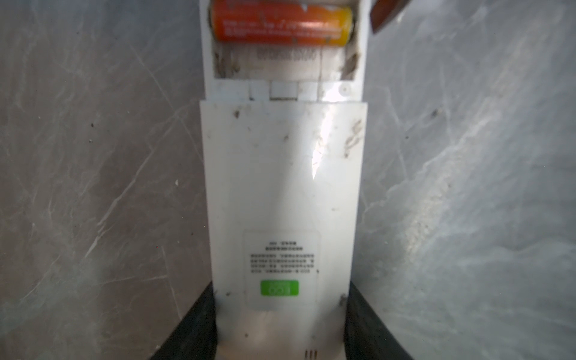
Q: What depth would a depth sensor at the camera report for point column 203, row 286? Round it. Tell me briefly.
A: Estimated at 0.13 metres.
Q: For this image, determine the depth of point column 181, row 346. Round it. Tell me briefly.
A: About 0.06 metres.
Q: I'm trying to figure out if point column 472, row 17 or point column 425, row 345 is closer to the camera. Which? Tell me briefly.
A: The closer one is point column 472, row 17.
Q: If I'm looking through this camera, how far away is point column 74, row 347? Round it. Tell me briefly.
A: Its depth is about 0.21 metres.
Q: please estimate depth for point column 368, row 125
Round it. Tell me briefly.
A: Looks like 0.08 metres.
Q: what depth is point column 309, row 181 at
Round it. Tell me briefly.
A: Looks like 0.07 metres.
